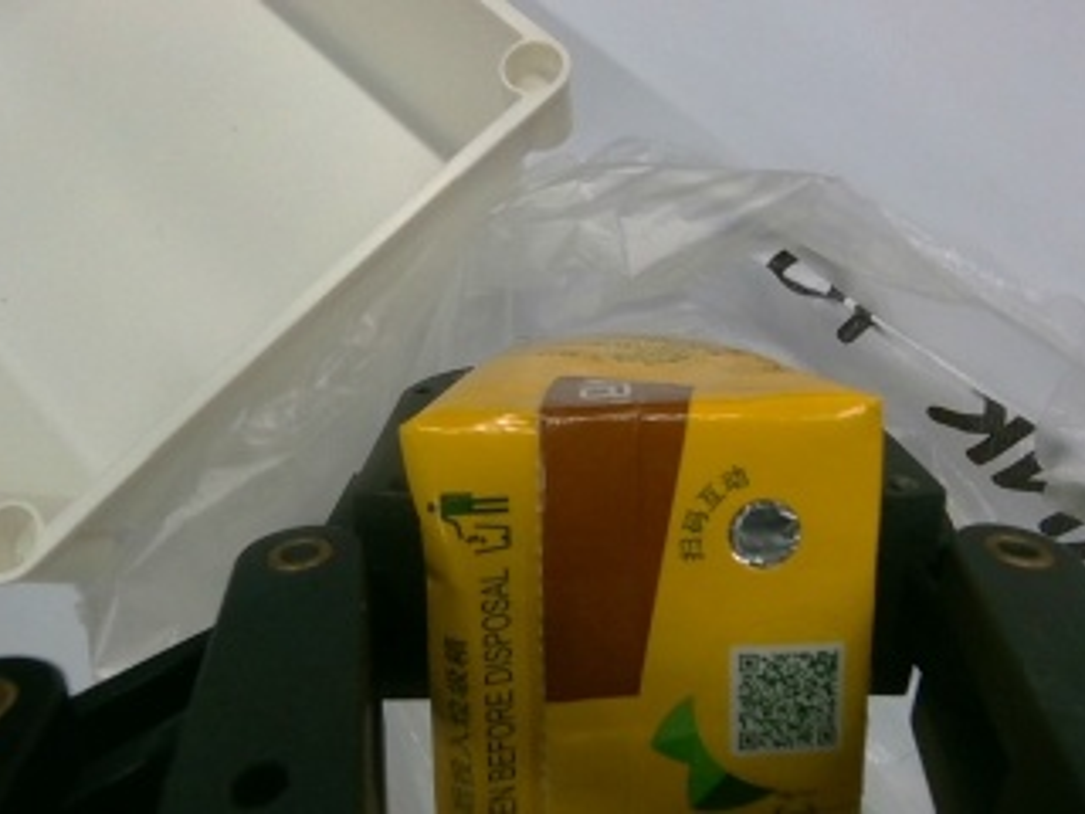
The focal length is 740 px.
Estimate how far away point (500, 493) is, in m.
0.069
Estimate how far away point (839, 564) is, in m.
0.070
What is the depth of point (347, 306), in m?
0.191
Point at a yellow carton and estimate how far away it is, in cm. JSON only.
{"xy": [642, 473], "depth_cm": 6.8}
